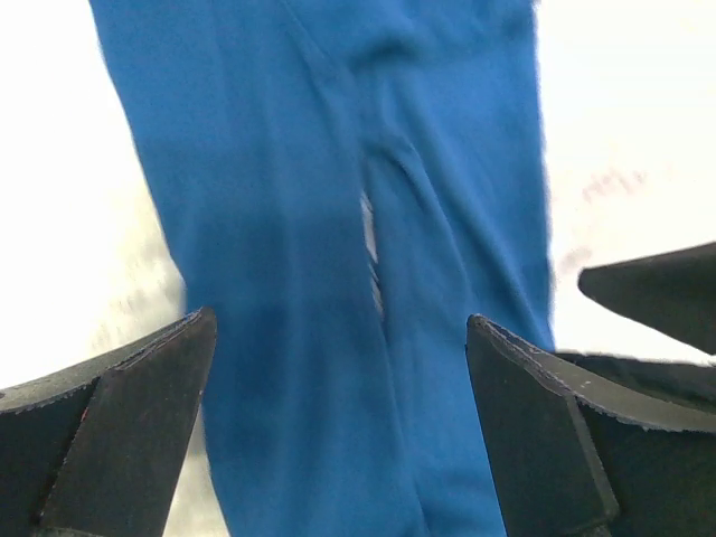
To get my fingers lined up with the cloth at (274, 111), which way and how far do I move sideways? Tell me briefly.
That's 0.026 m to the left.
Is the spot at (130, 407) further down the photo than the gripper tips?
Yes.
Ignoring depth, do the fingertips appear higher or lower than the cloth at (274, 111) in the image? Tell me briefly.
The fingertips are lower in the image.
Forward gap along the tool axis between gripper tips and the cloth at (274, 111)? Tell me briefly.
Around 0.071 m forward.
